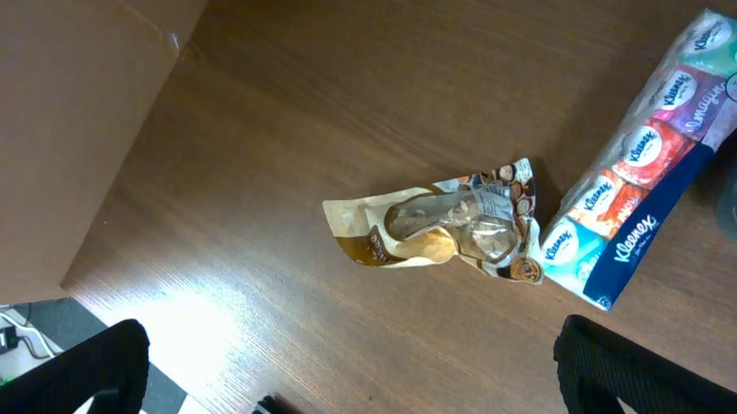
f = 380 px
What's the depth of the spot at pixel 515,381 in this frame (centimeters)? No need to be exact.
37 cm from the camera.
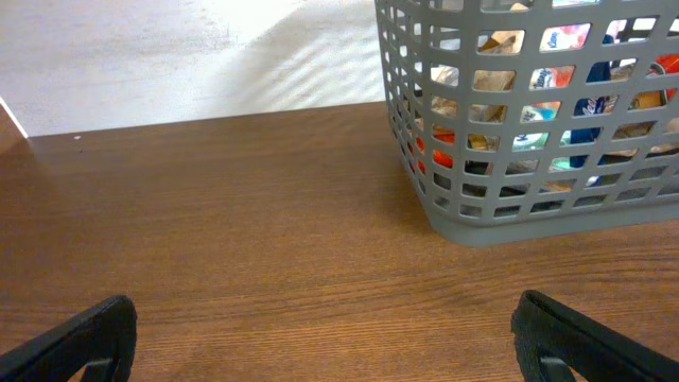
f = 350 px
What's the depth of the spot at pixel 545,272 in this frame (centimeters)? No need to be exact.
29 cm from the camera.
